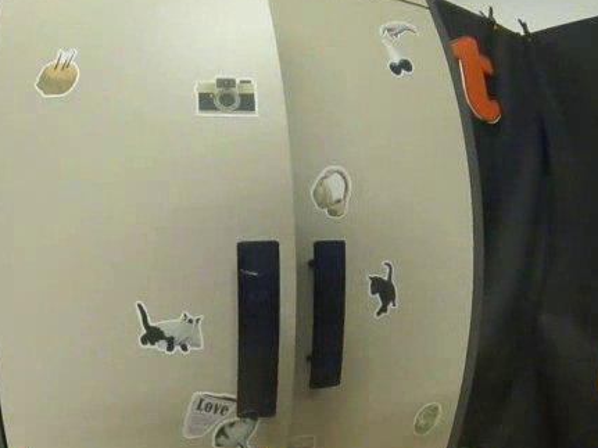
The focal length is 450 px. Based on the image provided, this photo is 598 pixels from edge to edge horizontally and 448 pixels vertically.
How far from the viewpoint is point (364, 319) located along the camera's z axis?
41.9cm

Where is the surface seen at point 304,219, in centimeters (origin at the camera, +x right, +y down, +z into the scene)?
(0.5, -0.4, 39.8)

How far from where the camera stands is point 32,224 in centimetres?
30.3

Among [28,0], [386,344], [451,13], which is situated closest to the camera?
[28,0]

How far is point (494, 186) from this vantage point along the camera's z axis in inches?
40.47

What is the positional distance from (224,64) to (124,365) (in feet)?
1.006

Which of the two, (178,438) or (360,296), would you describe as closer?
(178,438)

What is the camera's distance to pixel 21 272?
0.296m

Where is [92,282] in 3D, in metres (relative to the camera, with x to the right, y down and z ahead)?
(-0.162, 0.052, 0.320)

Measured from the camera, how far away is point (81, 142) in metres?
0.323

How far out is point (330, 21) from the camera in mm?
433

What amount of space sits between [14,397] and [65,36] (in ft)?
1.201

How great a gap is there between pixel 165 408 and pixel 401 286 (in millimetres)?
260

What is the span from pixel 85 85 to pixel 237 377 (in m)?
0.308

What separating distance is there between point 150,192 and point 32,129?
0.117m

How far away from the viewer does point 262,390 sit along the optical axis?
0.345 metres

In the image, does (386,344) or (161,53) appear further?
(386,344)

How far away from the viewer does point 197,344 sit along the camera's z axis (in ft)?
1.149

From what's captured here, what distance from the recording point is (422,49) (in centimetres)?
48.0

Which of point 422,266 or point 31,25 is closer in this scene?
point 31,25

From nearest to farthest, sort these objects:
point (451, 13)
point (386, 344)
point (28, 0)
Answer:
point (28, 0) < point (386, 344) < point (451, 13)

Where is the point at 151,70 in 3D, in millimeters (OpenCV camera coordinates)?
(-116, -153, 347)

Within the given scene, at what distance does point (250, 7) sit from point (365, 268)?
29.6cm
